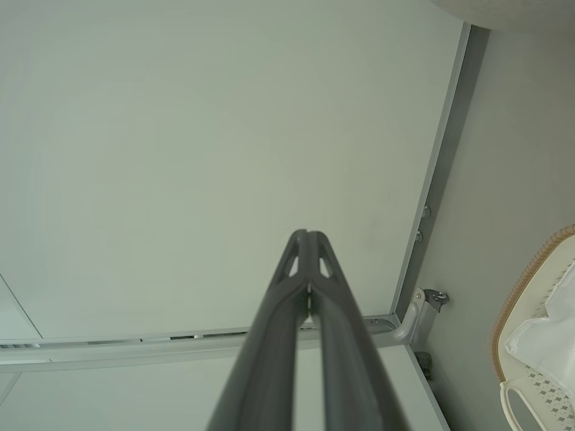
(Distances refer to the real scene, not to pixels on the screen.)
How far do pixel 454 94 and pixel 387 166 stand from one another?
0.711 feet

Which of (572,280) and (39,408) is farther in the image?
(39,408)

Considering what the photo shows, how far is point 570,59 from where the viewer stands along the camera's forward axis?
43.6cm

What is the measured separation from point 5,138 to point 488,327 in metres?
1.137

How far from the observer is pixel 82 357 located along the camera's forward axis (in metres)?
0.839

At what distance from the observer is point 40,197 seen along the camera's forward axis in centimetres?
69.5

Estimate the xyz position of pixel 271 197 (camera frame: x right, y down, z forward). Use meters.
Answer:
(-0.039, -0.045, 0.752)

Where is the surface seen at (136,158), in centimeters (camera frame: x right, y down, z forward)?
(-33.9, -12.8, 67.1)

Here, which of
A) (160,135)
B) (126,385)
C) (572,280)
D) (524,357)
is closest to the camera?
(572,280)

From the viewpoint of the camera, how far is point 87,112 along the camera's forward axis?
61.3cm

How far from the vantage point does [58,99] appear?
59.5cm

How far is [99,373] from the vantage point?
0.793m

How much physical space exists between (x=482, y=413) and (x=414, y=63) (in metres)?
0.820

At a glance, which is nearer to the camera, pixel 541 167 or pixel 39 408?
pixel 541 167

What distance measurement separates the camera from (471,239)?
2.275ft

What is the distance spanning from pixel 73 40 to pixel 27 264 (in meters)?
0.593

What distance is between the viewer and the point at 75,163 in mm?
661
